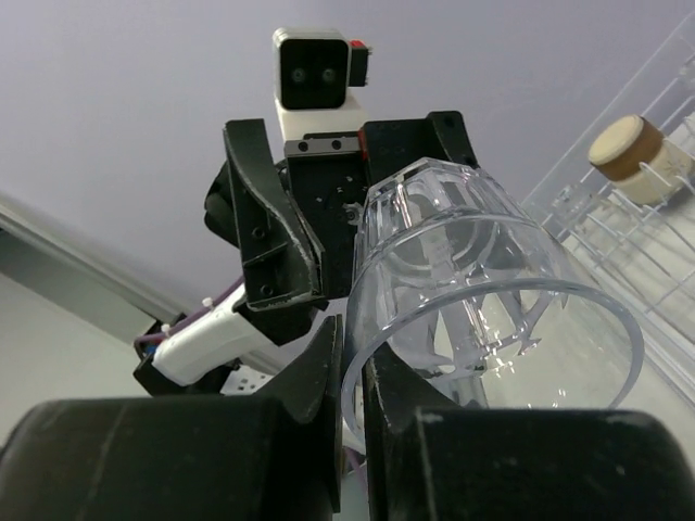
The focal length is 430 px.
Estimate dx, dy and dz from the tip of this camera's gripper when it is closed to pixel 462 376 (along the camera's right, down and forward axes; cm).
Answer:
(3.9, 2.1, 0.4)

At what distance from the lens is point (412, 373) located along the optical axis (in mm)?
94

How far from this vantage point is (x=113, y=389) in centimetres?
272.0

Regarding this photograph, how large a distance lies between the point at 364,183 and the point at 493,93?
1.474 feet

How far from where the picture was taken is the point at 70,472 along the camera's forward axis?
0.031 m

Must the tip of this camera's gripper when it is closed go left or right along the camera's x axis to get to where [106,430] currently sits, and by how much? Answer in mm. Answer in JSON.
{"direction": "left", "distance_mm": 18}

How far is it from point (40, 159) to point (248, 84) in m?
0.375

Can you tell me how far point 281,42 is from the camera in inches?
9.07

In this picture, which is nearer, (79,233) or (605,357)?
(605,357)

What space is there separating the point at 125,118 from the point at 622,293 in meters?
0.721

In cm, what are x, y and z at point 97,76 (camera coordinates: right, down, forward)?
(-38.0, -28.0, 62.0)

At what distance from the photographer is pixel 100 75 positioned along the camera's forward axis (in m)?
0.619

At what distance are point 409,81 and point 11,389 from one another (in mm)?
3060

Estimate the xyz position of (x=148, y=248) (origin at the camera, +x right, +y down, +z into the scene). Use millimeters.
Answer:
(-364, -34, 743)

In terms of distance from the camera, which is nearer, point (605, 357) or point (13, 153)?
point (605, 357)

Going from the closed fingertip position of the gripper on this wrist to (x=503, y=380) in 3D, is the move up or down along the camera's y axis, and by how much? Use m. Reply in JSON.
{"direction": "down", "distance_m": 0.023}

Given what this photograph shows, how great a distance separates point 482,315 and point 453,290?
1.99 inches

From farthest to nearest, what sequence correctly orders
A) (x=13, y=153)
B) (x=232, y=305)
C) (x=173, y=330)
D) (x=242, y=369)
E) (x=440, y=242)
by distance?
(x=13, y=153) → (x=242, y=369) → (x=173, y=330) → (x=232, y=305) → (x=440, y=242)

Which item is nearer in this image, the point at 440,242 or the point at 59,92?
the point at 440,242

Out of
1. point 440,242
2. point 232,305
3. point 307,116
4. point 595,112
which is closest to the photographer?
point 440,242

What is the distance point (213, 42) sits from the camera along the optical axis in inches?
23.14

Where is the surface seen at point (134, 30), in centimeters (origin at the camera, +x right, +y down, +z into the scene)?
(-30.9, -32.9, 58.8)

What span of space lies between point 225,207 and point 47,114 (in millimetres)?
547

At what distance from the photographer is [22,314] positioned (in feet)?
9.424

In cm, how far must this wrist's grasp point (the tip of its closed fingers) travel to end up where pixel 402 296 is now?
3.3

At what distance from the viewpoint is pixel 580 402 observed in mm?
141

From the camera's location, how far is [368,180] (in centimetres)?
23.3
